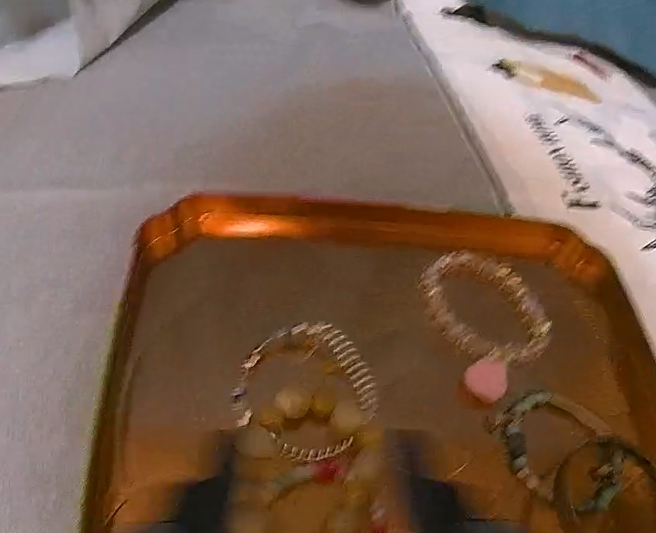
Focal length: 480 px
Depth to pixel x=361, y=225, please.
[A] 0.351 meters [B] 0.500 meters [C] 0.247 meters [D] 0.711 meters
C
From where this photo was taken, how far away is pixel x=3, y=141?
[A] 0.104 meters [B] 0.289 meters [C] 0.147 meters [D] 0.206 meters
B
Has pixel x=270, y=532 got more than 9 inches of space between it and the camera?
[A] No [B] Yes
A
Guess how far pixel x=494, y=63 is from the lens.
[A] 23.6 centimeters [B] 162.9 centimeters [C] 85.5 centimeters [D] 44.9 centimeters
D
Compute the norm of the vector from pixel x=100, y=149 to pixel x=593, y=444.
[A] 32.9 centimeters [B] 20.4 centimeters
A
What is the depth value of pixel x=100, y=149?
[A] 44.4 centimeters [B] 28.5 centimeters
B
